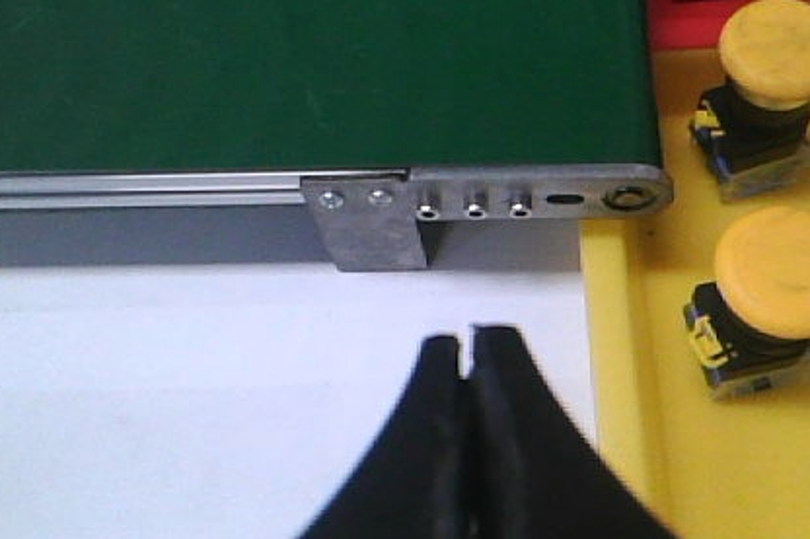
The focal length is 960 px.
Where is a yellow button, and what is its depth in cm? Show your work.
Position in the image: (787, 269)
Endpoints: (786, 207), (786, 337)
Span in the image = 337 - 207 = 130 px
Actual span ~ 3.7 cm
Distance = focal length * actual span / span in the image = 960 * 3.7 / 130 = 27.3 cm
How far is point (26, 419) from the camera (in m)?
0.335
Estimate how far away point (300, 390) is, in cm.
33.4
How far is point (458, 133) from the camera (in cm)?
29.8
